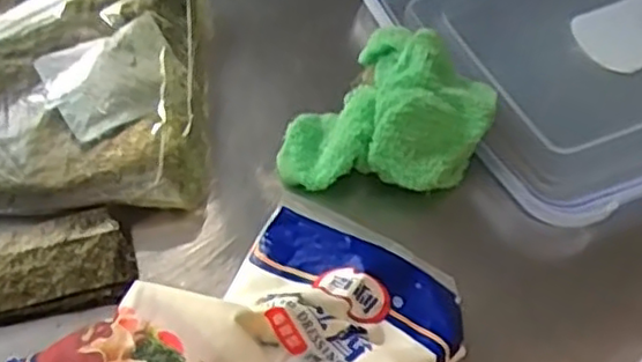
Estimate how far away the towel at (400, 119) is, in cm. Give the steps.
Edge pixels: (287, 125), (491, 125)
Actual size ≈ 12.4 cm
Size in pixels = 491 − 287 = 204 px
Focal length ≈ 750 px
Distance from the camera = focal length × actual size / size in pixels = 750 × 12.4 / 204 = 45.6 cm
